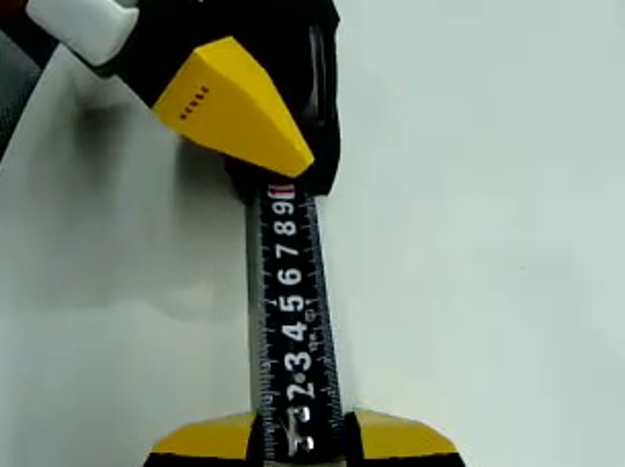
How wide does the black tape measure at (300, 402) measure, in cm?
about 2.2 cm
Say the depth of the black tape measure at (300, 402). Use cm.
about 11.3 cm
